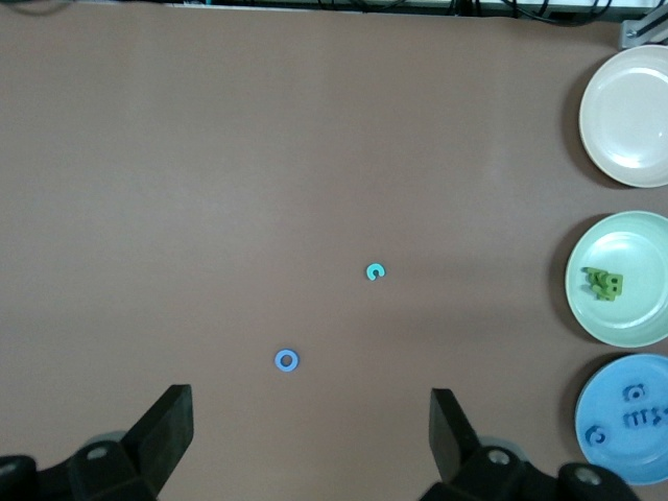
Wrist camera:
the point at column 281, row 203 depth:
59cm
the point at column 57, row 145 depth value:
57cm
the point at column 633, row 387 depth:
61cm
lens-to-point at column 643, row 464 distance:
61cm
